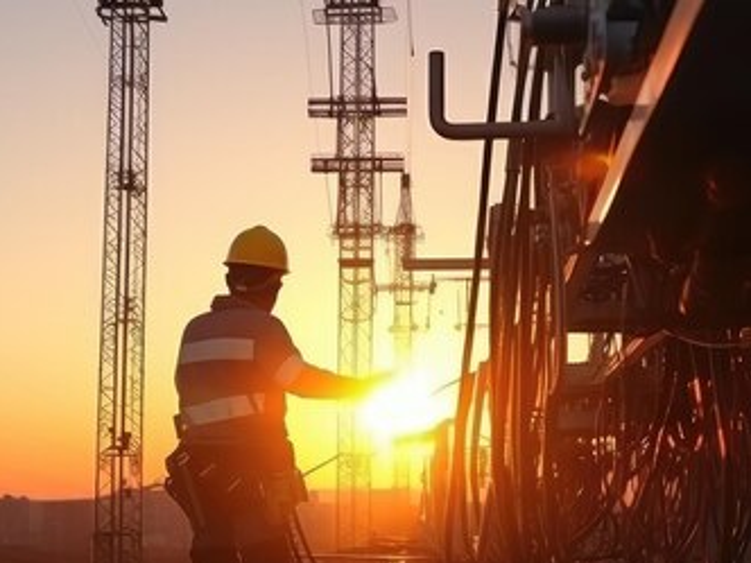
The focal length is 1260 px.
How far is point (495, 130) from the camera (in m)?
2.271
